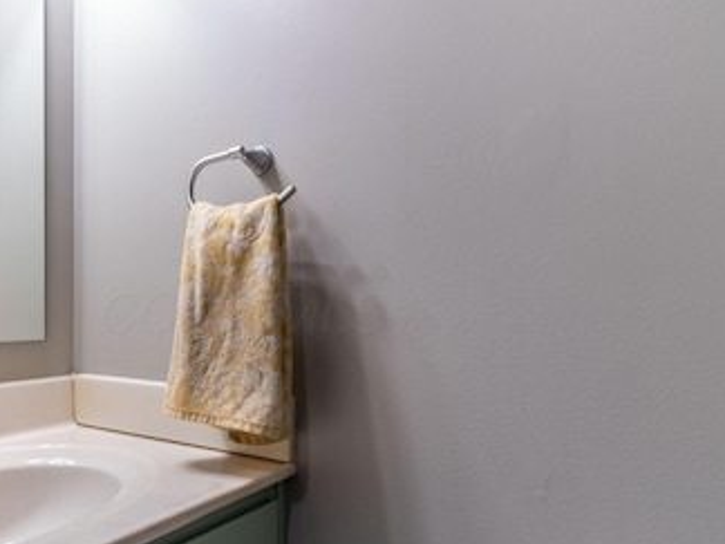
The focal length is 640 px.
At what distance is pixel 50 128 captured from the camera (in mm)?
1232

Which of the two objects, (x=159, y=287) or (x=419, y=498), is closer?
(x=419, y=498)

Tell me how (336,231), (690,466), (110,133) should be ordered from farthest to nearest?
1. (110,133)
2. (336,231)
3. (690,466)

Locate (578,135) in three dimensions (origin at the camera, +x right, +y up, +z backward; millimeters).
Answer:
(264, 171, -893)

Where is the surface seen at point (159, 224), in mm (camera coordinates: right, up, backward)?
(-383, 89, -1156)

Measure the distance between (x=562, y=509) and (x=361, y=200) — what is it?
1.68 ft

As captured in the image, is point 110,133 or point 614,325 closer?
point 614,325

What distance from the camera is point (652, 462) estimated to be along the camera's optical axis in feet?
2.76

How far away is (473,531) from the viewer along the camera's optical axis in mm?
914

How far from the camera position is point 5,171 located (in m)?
1.14

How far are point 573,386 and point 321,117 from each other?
542mm

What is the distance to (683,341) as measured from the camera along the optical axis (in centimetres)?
84

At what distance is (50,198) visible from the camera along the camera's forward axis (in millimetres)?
1222

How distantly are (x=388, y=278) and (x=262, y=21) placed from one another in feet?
1.61

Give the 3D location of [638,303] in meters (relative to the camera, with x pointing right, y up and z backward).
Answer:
(0.33, -0.04, -0.86)

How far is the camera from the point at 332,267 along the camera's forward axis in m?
1.03

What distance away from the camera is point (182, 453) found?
1.04m

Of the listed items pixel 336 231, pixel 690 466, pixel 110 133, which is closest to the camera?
pixel 690 466

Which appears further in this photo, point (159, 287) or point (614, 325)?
point (159, 287)

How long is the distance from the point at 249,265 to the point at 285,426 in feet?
0.82

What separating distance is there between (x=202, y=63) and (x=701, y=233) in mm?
809

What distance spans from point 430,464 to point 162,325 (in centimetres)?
54

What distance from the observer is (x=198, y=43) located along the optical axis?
1.14 meters
